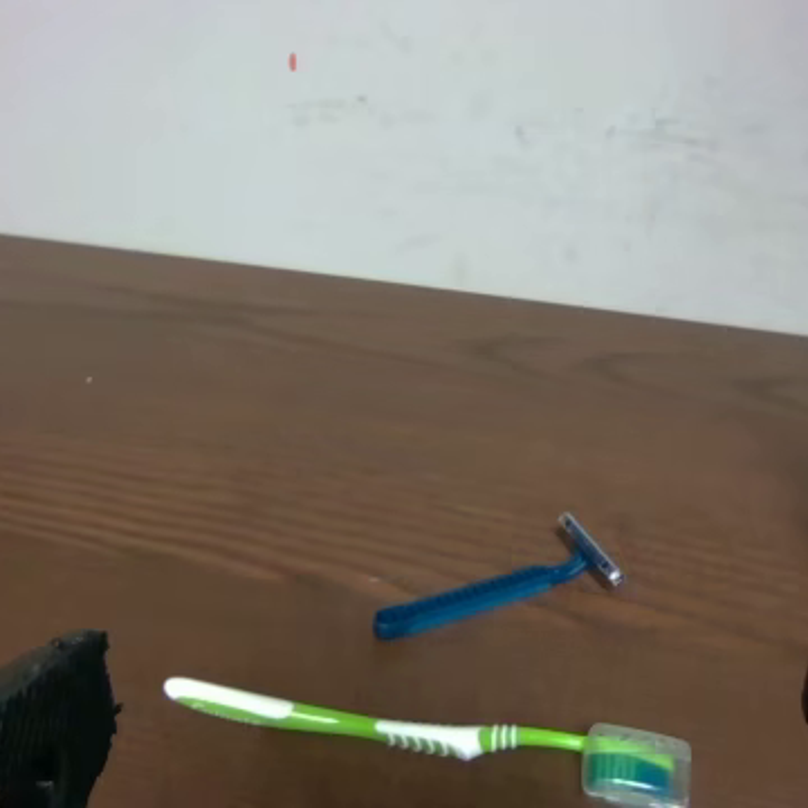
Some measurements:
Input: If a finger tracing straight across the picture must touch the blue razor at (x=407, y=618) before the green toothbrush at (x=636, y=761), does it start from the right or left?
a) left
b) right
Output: a
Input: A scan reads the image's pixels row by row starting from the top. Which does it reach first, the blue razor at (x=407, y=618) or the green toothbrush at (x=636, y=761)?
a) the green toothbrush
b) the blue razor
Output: b
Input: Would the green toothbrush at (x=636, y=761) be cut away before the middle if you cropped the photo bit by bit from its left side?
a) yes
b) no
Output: b
